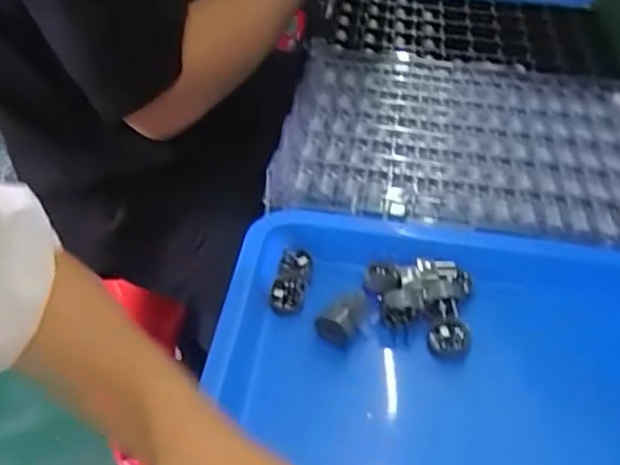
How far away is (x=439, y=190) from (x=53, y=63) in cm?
37.2

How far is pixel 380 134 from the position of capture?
56.3 centimetres

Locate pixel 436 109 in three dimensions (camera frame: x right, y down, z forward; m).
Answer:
(0.117, -0.114, 0.598)

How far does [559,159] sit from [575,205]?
0.061 meters

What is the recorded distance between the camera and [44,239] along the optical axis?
37.8 cm

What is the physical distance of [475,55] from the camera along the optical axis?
0.698m

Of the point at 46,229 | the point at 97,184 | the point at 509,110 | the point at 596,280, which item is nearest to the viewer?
the point at 46,229

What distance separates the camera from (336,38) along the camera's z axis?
28.77 inches

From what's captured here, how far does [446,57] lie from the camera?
2.302ft

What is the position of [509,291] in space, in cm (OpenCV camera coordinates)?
(15.0, 4.4, 48.6)

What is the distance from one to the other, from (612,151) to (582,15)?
0.287 meters

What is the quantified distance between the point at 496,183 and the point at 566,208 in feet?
0.189

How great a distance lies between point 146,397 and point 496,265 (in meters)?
0.287

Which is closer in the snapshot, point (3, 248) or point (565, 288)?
point (3, 248)

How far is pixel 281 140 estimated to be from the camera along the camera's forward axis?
0.546 meters

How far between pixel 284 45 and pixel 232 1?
0.125 meters

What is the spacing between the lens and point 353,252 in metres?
0.484

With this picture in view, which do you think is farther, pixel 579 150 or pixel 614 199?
pixel 579 150

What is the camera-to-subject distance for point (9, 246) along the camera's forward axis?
351 millimetres

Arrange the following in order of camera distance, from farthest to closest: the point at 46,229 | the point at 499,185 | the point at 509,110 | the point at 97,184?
the point at 97,184 > the point at 509,110 > the point at 499,185 > the point at 46,229

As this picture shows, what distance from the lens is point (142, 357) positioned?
317mm

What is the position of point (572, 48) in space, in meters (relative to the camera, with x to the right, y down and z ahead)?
(0.311, -0.218, 0.768)
